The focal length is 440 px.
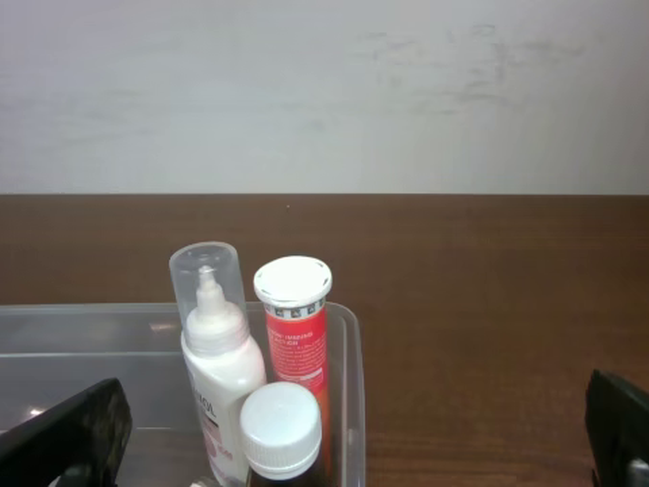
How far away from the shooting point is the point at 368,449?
276 millimetres

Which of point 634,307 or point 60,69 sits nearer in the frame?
point 634,307

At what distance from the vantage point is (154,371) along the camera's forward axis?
0.893ft

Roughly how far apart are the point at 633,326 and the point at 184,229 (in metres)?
0.491

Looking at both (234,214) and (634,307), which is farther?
(234,214)

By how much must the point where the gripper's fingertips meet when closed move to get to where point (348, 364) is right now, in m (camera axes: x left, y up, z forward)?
(-0.009, -0.026, 0.126)

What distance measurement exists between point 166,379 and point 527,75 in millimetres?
538

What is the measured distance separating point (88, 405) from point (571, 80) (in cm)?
63.1

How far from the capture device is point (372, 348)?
1.167 ft

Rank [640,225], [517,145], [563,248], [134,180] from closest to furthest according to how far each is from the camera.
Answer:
[563,248], [640,225], [517,145], [134,180]

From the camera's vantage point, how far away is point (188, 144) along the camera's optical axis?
2.071 ft

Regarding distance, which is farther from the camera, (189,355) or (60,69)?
(60,69)

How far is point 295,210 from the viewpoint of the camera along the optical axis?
596 mm

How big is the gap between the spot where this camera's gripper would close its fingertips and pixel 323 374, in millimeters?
126

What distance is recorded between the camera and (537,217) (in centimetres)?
54.9

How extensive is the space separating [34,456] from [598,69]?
0.657 m

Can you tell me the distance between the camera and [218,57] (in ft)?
1.873

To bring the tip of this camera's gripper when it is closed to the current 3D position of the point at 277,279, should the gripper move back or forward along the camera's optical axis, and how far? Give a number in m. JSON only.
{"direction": "forward", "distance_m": 0.099}

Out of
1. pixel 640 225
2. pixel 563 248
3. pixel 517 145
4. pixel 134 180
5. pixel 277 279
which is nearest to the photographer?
pixel 277 279

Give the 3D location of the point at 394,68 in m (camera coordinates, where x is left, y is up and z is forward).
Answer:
(-0.090, 0.225, 0.558)

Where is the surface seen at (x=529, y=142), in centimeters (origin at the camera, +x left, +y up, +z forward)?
(-27.9, 13.7, 58.6)

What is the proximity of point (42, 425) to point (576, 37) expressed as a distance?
0.636 meters

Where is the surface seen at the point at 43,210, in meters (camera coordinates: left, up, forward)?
(0.401, 0.047, 0.638)

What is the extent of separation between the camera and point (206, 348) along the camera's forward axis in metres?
0.201

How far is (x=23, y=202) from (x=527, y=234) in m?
0.711

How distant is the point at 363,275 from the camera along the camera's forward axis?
1.477ft

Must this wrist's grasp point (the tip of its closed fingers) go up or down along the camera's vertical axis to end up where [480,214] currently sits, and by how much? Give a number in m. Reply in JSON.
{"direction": "up", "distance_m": 0.072}
